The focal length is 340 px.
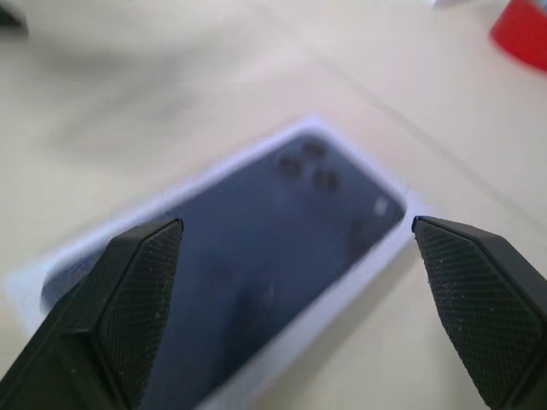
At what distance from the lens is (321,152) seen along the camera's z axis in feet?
0.715

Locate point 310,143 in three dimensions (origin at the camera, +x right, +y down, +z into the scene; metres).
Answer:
(0.028, -0.041, 0.224)

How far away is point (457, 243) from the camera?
8.0 centimetres

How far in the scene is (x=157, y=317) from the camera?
7.9cm

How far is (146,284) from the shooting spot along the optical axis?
2.87 inches

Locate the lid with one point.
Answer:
(256, 282)

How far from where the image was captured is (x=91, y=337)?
2.14 inches

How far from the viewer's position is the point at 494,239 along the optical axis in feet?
0.246

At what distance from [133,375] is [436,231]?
81 millimetres

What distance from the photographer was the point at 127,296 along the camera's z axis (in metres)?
0.064

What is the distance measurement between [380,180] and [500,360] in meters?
0.156

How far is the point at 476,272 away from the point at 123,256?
0.075 meters

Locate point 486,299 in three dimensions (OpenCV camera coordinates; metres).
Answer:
(0.045, 0.020, 0.069)

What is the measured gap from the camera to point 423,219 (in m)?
0.100

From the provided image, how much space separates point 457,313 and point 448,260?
0.013m
